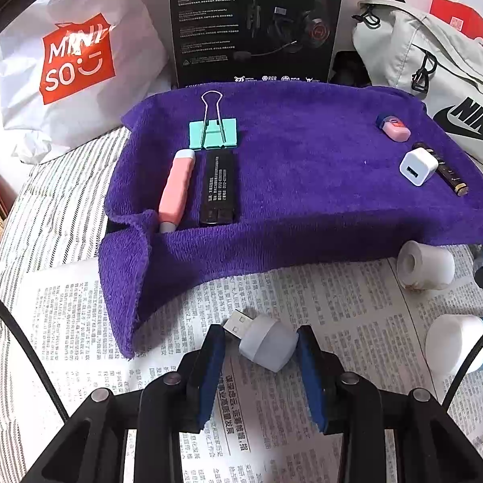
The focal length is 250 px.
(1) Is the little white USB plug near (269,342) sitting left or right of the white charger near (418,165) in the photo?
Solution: left
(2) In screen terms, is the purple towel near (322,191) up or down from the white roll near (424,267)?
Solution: up
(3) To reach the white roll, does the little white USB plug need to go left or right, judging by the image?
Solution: right
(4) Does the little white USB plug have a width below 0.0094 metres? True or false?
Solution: false
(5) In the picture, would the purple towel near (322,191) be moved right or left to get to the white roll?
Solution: right
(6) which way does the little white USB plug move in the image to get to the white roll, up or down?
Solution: up
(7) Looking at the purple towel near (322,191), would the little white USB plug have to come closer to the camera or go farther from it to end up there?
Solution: farther
